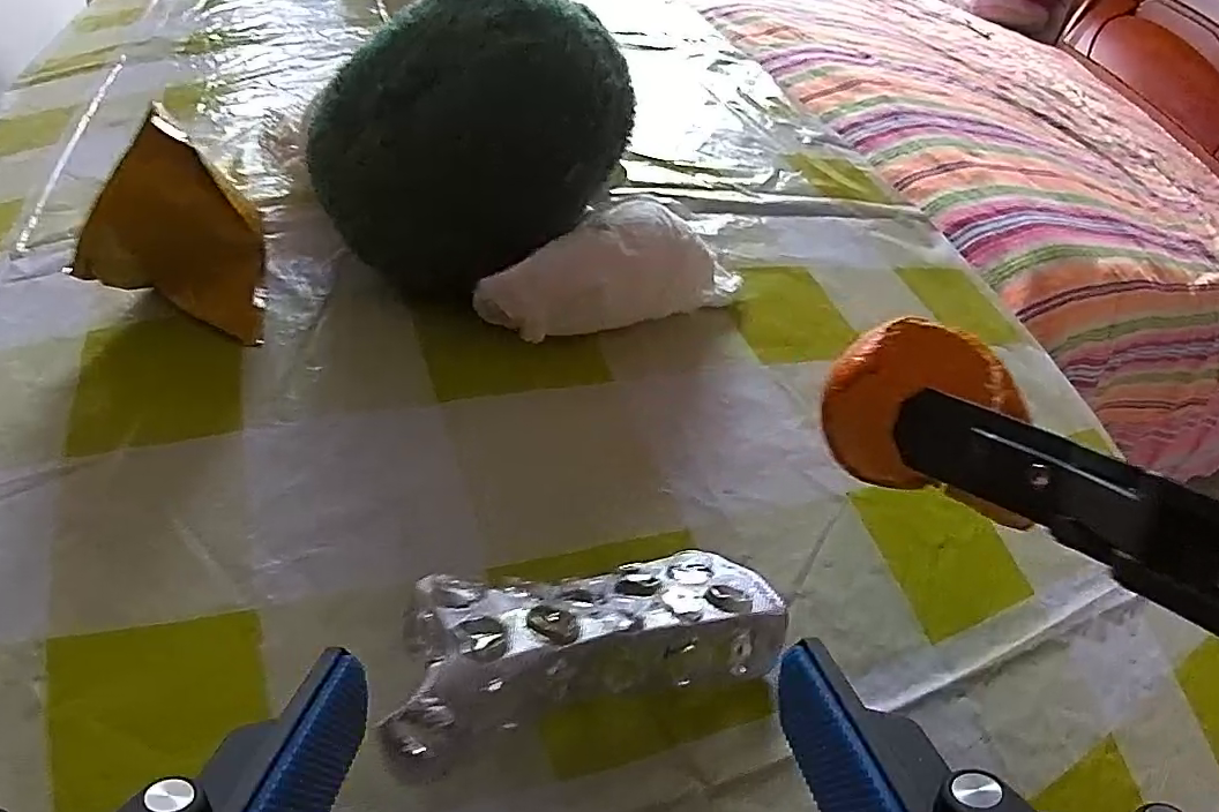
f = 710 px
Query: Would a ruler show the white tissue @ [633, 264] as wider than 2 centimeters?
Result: yes
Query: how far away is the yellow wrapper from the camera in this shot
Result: 18 centimeters
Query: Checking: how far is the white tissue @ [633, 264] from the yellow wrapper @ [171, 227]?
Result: 15 centimeters
